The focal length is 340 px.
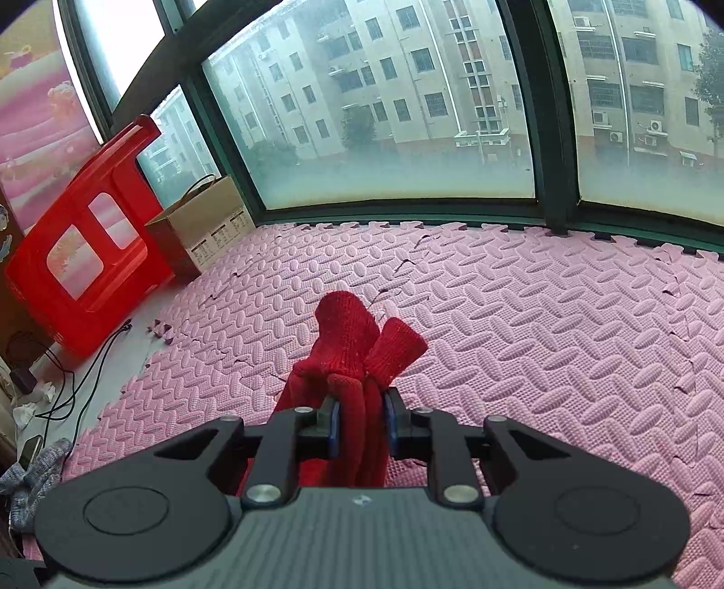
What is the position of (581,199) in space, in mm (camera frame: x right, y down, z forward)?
(278, -145, 340)

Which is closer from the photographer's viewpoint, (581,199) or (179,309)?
(581,199)

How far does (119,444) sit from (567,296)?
0.496 metres

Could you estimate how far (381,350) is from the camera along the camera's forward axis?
14.0 cm

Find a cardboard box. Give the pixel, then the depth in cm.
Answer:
[203,226], 59.1 cm

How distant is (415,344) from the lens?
14.9 centimetres

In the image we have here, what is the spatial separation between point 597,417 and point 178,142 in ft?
3.084

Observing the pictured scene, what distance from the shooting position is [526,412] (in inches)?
7.87

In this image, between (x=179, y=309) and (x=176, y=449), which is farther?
(x=179, y=309)

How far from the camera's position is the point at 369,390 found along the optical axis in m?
0.128

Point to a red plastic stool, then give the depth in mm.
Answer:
(86, 244), 760 mm

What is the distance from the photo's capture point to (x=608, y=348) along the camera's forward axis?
207 mm

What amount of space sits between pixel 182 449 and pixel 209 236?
623 mm

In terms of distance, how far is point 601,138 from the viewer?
27.6cm

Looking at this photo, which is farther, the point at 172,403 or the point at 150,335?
the point at 150,335

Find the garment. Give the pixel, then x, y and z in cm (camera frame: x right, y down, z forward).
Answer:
(353, 335), at (-0.3, 0.9, 14.1)

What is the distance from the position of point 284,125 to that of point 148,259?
41.9 centimetres

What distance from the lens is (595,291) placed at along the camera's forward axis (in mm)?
253

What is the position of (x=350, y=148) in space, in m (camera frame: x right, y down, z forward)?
(-0.017, -0.267, 0.499)

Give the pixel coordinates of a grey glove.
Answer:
(32, 471)

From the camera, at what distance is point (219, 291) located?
502 mm
